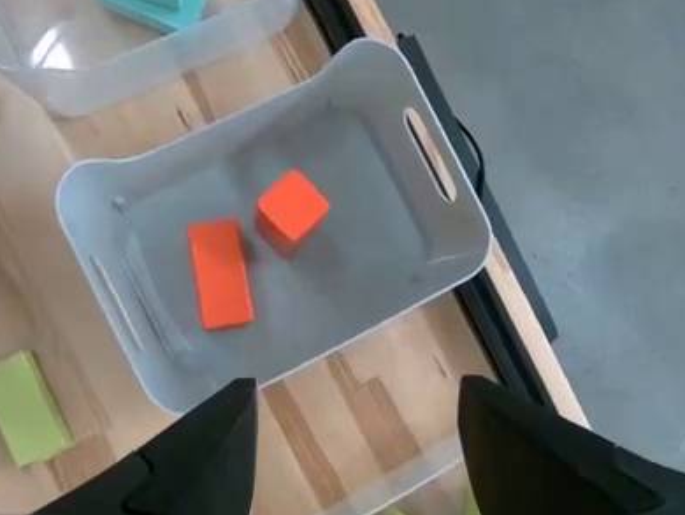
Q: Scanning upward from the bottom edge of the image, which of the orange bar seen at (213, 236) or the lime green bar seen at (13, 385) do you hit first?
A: the lime green bar
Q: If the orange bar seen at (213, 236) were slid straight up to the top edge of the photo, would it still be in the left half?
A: yes
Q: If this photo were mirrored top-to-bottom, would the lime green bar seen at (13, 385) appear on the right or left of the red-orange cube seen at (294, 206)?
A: left
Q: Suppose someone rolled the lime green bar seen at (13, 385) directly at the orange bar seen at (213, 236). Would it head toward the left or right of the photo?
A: right
